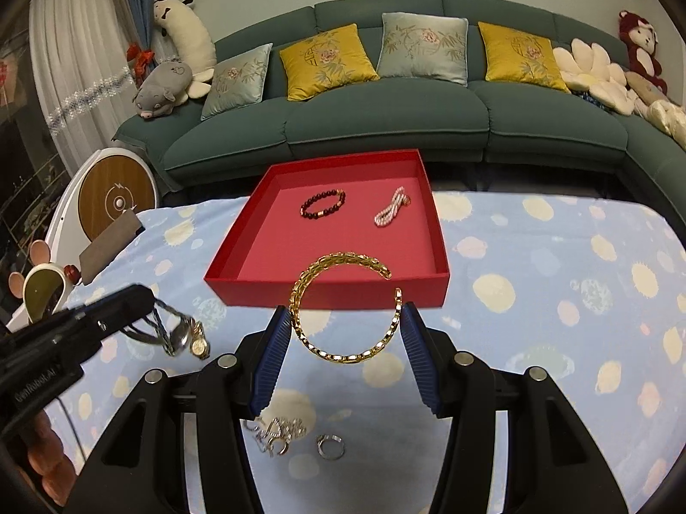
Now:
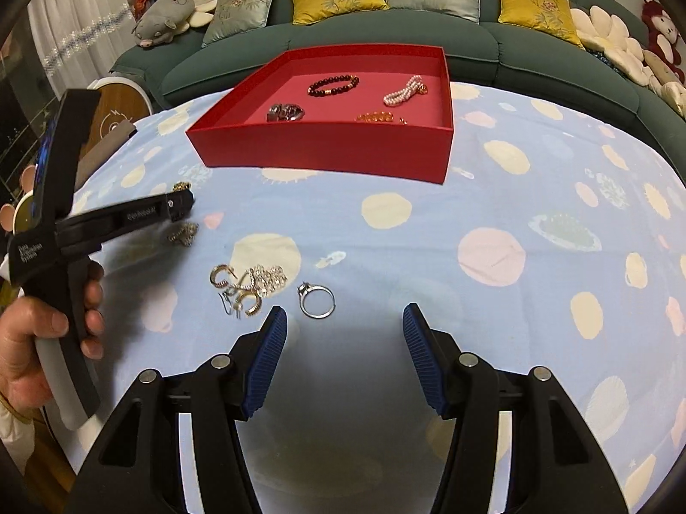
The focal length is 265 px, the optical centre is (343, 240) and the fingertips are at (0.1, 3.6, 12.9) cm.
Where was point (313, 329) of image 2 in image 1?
[328, 464]
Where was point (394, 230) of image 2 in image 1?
[390, 388]
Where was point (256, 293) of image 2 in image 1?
[283, 438]
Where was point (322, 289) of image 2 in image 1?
[334, 438]
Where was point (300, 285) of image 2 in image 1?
[317, 435]
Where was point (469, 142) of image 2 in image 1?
[460, 281]
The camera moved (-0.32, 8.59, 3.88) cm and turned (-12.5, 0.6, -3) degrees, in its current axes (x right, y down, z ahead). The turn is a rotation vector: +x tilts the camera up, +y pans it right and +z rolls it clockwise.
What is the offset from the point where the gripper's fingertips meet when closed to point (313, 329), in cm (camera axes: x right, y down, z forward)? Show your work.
Same point in image 1: (328, 464)
Lens distortion: too large to triangulate
Depth ~ 14.1 cm
Right of the camera ~ -1.7 cm
Down from the camera ~ 4.9 cm
Offset = (right, down, depth) - fingertips = (-1.7, 4.9, 14.1) - (0.1, 3.6, 12.9) = (-1.8, 1.3, 1.2) cm
If I closed now, would that point be between the fingertips? maybe
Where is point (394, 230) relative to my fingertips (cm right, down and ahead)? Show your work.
Same point in image 1: (390, 388)
Lens distortion: too large to triangulate
Depth ~ 17.2 cm
Right of the camera = (x - centre x) * depth / focal length = (394 - 343) * 17.2 / 265 = 3.3 cm
Down from the camera = (y - centre y) * depth / focal length = (230 - 240) * 17.2 / 265 = -0.6 cm
Offset = (right, down, depth) - fingertips = (3.3, -0.6, 17.2) - (0.1, 3.6, 12.9) = (3.2, -4.2, 4.3) cm
If I closed now, would that point be between the fingertips? no
